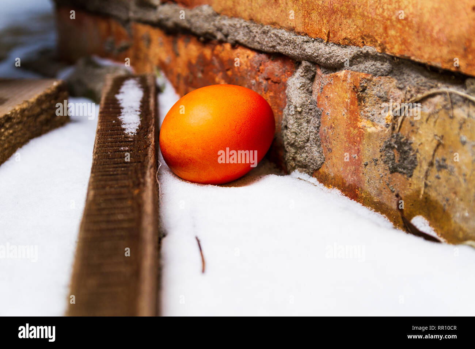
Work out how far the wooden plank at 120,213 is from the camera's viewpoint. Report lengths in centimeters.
Around 22.4 cm.

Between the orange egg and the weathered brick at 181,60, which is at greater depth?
The weathered brick is more distant.

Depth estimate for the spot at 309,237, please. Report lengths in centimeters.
It's roughly 23.6 cm from the lens.

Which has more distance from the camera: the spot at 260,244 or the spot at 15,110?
It would be the spot at 15,110.

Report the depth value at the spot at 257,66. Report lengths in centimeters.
The spot at 257,66 sits about 29.7 cm away.

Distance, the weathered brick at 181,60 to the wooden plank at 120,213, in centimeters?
approx 16.3 cm

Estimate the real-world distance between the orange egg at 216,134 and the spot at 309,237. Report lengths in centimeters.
~6.5 cm

